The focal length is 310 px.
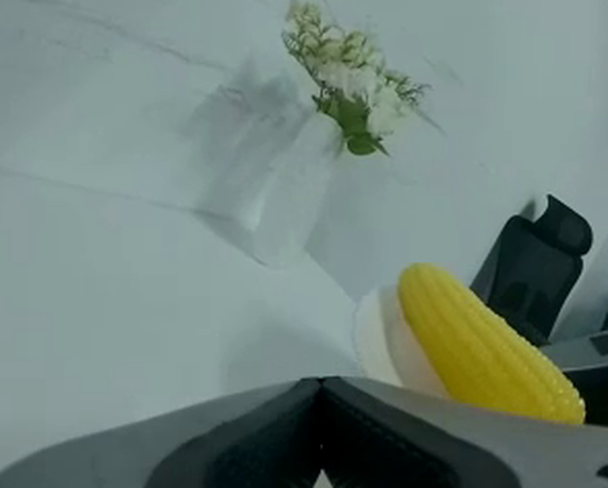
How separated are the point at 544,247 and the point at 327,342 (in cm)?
135.9

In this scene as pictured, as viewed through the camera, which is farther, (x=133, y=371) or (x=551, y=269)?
(x=551, y=269)

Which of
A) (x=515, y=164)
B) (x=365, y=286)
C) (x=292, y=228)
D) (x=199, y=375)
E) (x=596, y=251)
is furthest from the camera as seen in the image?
(x=596, y=251)

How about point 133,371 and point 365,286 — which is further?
point 365,286

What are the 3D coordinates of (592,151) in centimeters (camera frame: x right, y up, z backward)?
(171.8, 53.3, -140.4)

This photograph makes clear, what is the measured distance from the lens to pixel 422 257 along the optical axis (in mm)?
891

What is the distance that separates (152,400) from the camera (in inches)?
7.21

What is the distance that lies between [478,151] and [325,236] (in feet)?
1.737

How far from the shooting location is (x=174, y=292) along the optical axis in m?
0.292

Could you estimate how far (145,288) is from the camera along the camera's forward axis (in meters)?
0.277

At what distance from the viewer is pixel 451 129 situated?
0.687 m

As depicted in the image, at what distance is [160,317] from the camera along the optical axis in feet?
0.835

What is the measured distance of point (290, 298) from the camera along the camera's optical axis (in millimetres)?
380

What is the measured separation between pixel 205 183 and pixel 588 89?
1.706m

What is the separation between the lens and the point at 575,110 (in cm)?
104.4

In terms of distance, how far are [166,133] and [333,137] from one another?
0.762ft

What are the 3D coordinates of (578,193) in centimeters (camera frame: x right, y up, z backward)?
(169.1, 29.8, -153.2)

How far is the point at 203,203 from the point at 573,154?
1.737 meters

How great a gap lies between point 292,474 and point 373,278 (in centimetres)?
74.4

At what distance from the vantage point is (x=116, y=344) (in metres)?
0.208

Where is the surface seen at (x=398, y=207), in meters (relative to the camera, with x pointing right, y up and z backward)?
(0.224, 0.086, -0.721)

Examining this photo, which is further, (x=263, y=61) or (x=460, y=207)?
(x=460, y=207)

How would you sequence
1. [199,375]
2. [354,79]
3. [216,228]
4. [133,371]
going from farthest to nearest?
[216,228]
[354,79]
[199,375]
[133,371]
